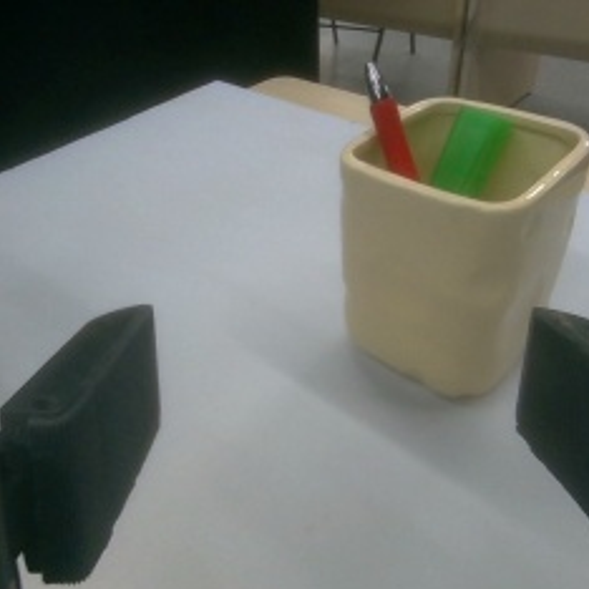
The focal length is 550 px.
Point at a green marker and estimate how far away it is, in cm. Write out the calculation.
Location: (479, 132)
Edges: (447, 144), (494, 162)
Size in pixels = sqrt((494 - 447)^2 + (162 - 144)^2) = 50 px
Physical size ≈ 2.2 cm
Distance from the camera = focal length * physical size / size in pixels = 550 * 2.2 / 50 = 24.2 cm
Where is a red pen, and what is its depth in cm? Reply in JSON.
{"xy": [383, 106], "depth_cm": 22.8}
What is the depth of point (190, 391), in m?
0.284
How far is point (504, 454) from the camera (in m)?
0.243
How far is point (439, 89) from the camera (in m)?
2.060
